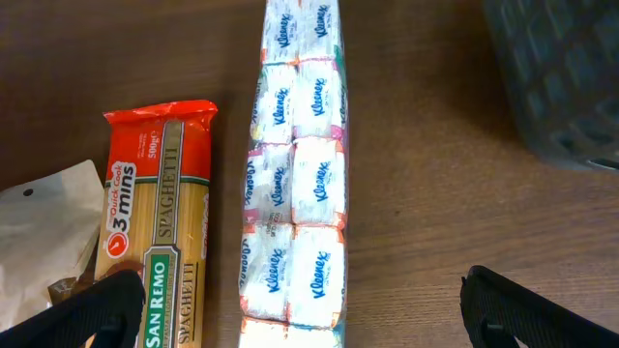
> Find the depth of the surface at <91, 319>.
2.8 in or so.
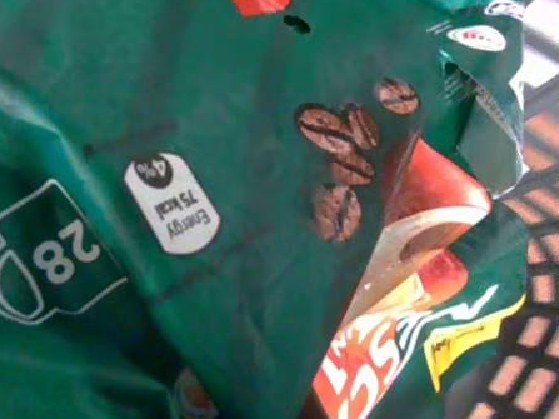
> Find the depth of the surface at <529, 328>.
10.1 in or so.
